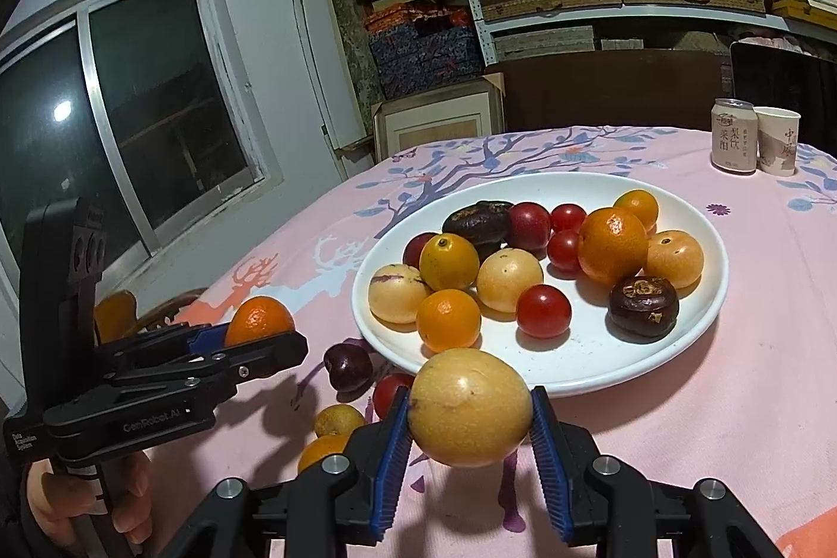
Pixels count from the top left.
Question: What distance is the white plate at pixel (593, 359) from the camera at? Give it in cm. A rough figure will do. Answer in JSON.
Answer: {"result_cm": 18}

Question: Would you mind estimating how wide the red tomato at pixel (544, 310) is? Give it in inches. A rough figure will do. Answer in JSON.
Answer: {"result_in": 1}

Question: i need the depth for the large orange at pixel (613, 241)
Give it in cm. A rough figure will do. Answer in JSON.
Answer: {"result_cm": 20}

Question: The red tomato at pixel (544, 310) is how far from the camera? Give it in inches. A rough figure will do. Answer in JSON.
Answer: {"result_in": 7}

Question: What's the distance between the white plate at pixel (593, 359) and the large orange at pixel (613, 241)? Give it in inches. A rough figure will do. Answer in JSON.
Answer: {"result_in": 3}

